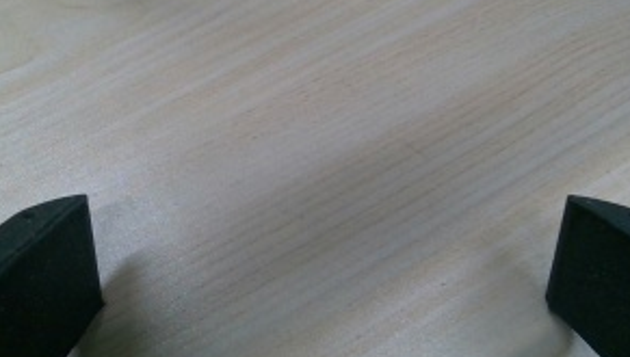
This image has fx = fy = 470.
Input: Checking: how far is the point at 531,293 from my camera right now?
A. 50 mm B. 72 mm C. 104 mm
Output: C.
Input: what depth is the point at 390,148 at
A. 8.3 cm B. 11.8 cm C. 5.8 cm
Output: B.
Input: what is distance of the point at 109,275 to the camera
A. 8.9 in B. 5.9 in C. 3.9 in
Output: C.
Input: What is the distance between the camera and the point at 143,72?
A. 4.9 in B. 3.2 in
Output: A.
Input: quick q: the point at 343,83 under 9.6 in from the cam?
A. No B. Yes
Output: B.
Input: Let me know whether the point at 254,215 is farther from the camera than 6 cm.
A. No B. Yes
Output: B.
